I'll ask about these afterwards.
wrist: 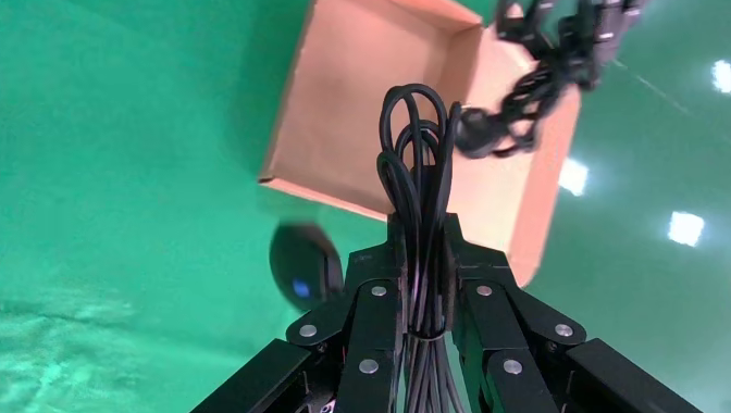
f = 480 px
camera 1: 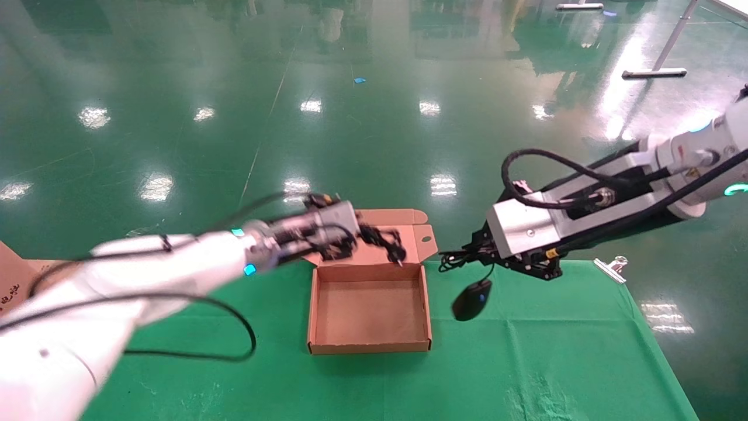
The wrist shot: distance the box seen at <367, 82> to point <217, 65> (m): 0.157
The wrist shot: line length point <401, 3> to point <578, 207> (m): 0.386
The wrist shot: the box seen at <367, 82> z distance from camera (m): 0.530
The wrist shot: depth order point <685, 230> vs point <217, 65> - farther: point <685, 230>
